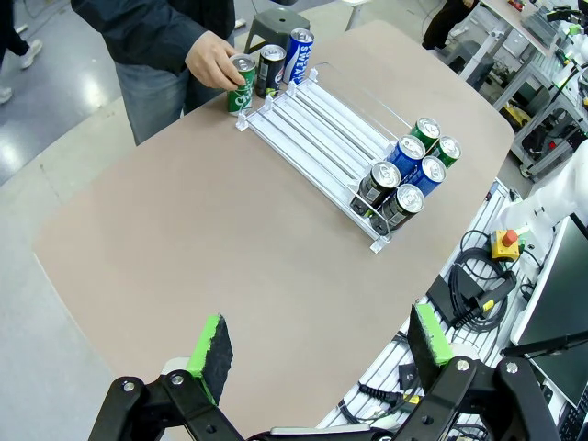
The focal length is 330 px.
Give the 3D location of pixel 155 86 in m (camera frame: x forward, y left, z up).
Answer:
(0.745, 0.350, 0.350)

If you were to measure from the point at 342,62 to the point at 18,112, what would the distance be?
2022mm

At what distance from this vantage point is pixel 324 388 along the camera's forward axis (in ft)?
1.640

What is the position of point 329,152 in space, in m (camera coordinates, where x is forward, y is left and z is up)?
(0.669, -0.073, 0.147)

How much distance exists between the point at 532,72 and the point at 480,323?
1.722 metres

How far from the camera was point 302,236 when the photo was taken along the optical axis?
1.950ft

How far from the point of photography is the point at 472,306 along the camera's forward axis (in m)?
0.752

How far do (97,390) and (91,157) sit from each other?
1.146 meters

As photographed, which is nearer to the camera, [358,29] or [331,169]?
[331,169]

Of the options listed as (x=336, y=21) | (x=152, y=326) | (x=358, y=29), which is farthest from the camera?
(x=336, y=21)

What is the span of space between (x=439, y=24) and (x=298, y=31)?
219.8 cm

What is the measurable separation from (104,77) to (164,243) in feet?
5.903

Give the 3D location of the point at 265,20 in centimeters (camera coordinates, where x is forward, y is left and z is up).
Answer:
(156.7, 15.1, 110.7)

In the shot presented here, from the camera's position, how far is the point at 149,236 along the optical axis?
0.539 meters

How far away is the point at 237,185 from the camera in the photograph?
1.993ft

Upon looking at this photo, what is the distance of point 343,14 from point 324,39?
0.498 meters

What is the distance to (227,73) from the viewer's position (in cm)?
55.2

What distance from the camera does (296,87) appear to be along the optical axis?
0.715 m

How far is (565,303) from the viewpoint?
2.498ft

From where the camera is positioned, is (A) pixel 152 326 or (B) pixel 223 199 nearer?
(A) pixel 152 326

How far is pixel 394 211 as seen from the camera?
53.6cm

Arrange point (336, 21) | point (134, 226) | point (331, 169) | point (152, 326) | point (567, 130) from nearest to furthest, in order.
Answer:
point (152, 326), point (134, 226), point (331, 169), point (567, 130), point (336, 21)

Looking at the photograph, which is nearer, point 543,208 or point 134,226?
point 134,226
